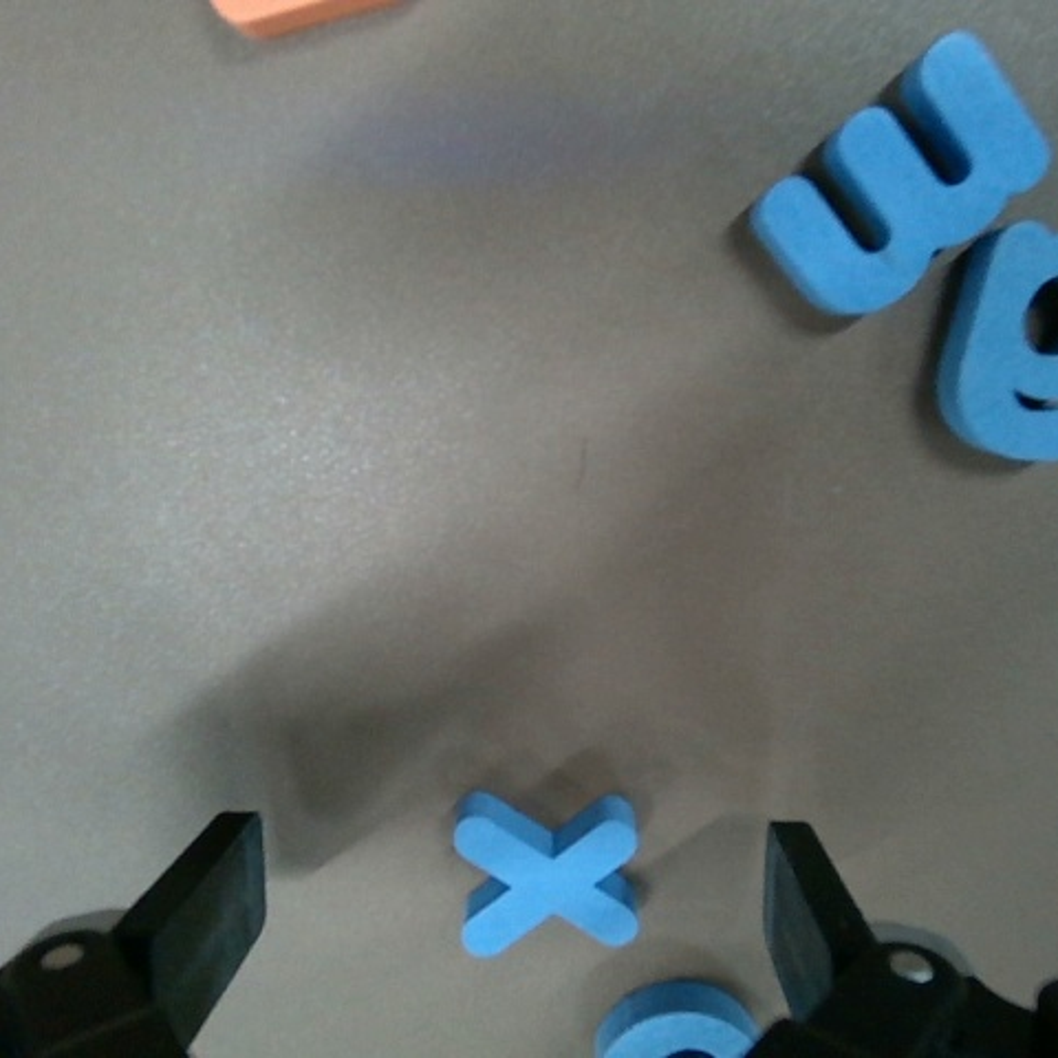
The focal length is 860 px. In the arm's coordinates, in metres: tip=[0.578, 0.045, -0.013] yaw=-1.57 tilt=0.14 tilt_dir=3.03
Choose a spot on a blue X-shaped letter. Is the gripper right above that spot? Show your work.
Blue X-shaped letter: pixel (558, 871)
Where the gripper would land: (515, 861)
Error right in the image ≈ 0.009 m
Error up in the image ≈ 0.008 m
Image right, in the arm's axes = (cos(yaw), sin(yaw)) = (cos(-1.57), sin(-1.57)) = (0.001, -1.000)
Image up, in the arm's axes = (-sin(yaw), cos(yaw)) = (1.000, 0.001)
Move = error right × image right + error up × image up = 0.009 × (0.001, -1.000) + 0.008 × (1.000, 0.001) = (0.008, -0.009) m
Goal = tip + move = (0.578, 0.045) + (0.008, -0.009) = (0.586, 0.036) m
Length of the move = √(0.008² + (-0.009)²) = 0.012 m
Lined up (within 0.02 m)? 0.012 < 0.02, so yes
